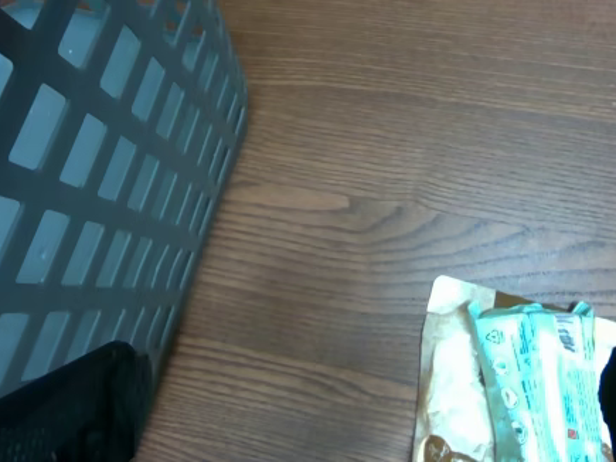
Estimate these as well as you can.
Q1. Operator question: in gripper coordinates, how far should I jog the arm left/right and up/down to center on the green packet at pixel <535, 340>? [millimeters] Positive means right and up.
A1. 108, -127

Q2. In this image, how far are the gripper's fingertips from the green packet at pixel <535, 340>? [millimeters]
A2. 224

